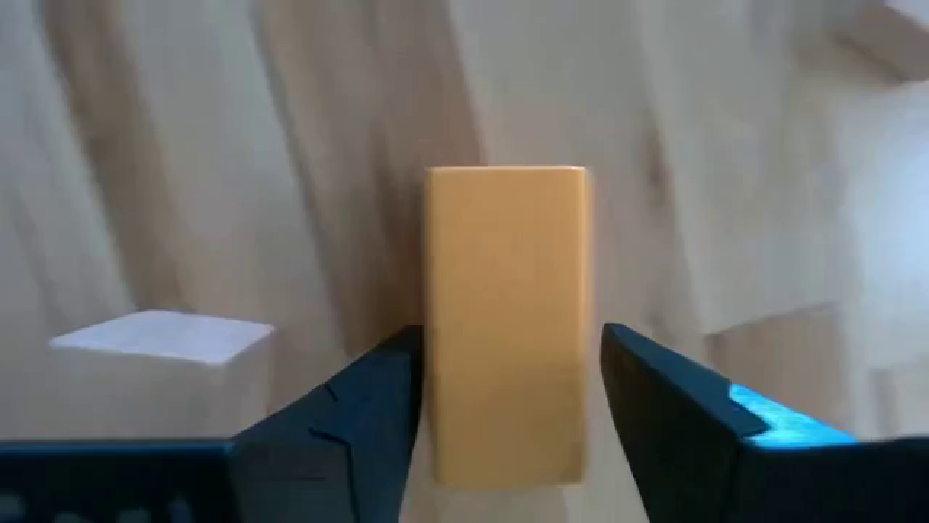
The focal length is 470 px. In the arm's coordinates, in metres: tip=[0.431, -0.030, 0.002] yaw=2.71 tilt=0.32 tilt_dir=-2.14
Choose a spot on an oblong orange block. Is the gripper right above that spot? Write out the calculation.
Oblong orange block: at (508, 212)
Spot straight below the gripper: (519, 343)
Offset right in the picture ≈ -0.005 m
Offset up in the picture ≈ 0.028 m
Picture right, in the arm's axes = (cos(yaw), sin(yaw)) = (cos(2.71), sin(2.71)) = (-0.908, 0.418)
Picture up, in the arm's axes = (-sin(yaw), cos(yaw)) = (-0.418, -0.908)
Move = offset right × picture right + offset up × picture up = -0.005 × (-0.908, 0.418) + 0.028 × (-0.418, -0.908) = (-0.007, -0.028) m
Goal = tip + move = (0.431, -0.030) + (-0.007, -0.028) = (0.424, -0.058) m
Distance to move = √((-0.007)² + (-0.028)²) = 0.029 m
Lined up (within 0.02 m)? 0.029 ≥ 0.02, so no
